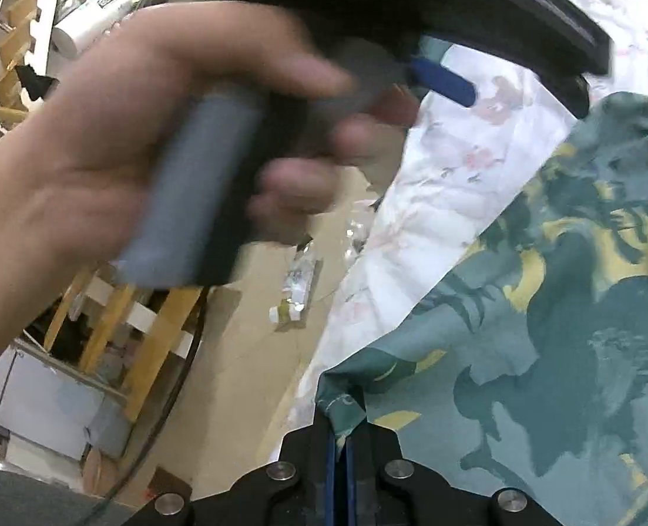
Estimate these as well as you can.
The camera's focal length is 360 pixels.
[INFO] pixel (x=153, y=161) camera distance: 104 mm.
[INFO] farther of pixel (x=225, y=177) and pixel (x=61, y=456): Pixel (x=61, y=456).
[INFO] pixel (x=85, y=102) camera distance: 79 mm.
